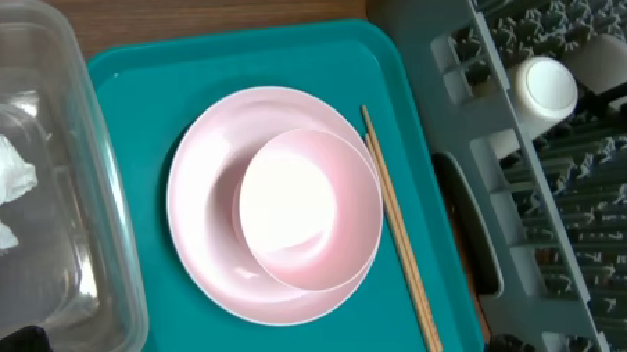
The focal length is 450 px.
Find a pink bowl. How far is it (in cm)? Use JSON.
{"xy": [310, 186], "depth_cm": 37.7}
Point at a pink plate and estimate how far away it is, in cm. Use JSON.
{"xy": [262, 112], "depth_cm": 36.3}
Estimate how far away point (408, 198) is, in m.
0.43
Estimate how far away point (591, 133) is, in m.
0.49
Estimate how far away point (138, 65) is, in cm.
34.0
